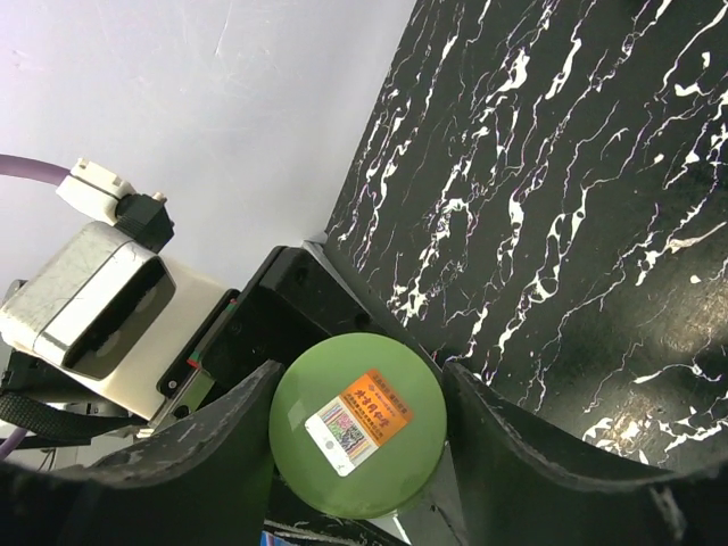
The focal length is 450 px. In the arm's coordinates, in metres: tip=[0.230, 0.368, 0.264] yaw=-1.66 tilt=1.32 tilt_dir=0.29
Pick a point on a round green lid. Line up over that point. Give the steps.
Round green lid: at (357, 412)
Spot straight below the gripper: (682, 358)
Error right in the picture: about 0.020 m (measured parallel to the ground, though from here the point appears left of the landing spot)
Error up in the picture: about -0.023 m
Picture right, in the arm's axes = (cos(yaw), sin(yaw)) = (cos(-1.66), sin(-1.66)) = (-0.089, -0.996)
Picture up, in the arm's axes = (-sin(yaw), cos(yaw)) = (0.996, -0.089)
Move = error right * picture right + error up * picture up = 0.020 * (-0.089, -0.996) + (-0.023) * (0.996, -0.089) = (-0.025, -0.018) m
New position = tip + move = (0.230, 0.368) + (-0.025, -0.018) = (0.205, 0.350) m
Distance to move = sqrt((-0.025)^2 + (-0.018)^2) = 0.031 m
Lined up already (within 0.02 m)? 0.031 >= 0.02, so no
